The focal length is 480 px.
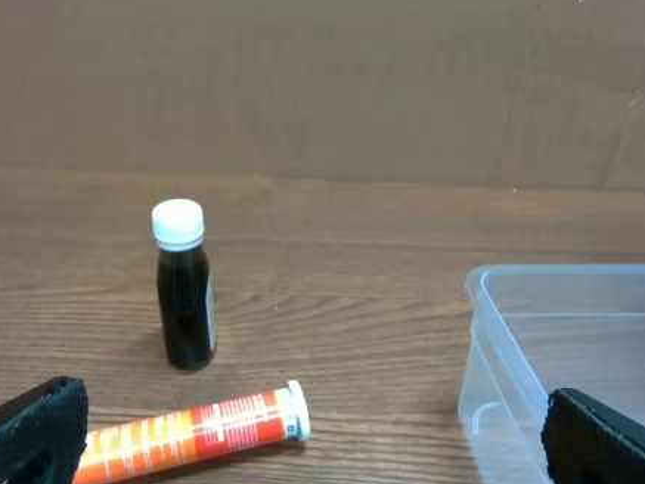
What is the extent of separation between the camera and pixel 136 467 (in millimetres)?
245

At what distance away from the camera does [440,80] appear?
559 mm

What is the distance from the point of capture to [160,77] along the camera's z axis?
1.818 feet

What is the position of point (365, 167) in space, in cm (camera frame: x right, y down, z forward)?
(5.4, -9.5, 61.4)

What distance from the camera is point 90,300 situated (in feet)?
1.260

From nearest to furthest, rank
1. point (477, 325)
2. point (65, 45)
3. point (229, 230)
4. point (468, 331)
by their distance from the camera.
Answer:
point (477, 325), point (468, 331), point (229, 230), point (65, 45)

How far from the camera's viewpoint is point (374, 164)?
611 mm

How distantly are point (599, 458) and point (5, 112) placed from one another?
2.253 ft

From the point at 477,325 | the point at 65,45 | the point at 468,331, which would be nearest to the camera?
the point at 477,325

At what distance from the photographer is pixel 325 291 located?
41.3 centimetres

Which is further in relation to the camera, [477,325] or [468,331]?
[468,331]

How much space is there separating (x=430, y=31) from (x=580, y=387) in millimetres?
394

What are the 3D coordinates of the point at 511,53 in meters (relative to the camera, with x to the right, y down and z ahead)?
(0.215, -0.215, 0.544)

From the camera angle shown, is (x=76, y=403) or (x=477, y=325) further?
(x=477, y=325)

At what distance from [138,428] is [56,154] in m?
0.474

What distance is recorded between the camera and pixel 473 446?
0.917 feet

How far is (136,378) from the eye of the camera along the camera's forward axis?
316 millimetres

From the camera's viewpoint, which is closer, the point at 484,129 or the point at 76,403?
the point at 76,403

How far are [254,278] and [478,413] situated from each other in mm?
222

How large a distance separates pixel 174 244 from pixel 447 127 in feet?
1.360

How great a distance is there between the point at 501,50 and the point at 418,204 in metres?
0.196

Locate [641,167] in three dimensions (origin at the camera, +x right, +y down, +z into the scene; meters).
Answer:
(0.410, -0.096, 0.617)

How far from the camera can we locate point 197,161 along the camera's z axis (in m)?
0.608
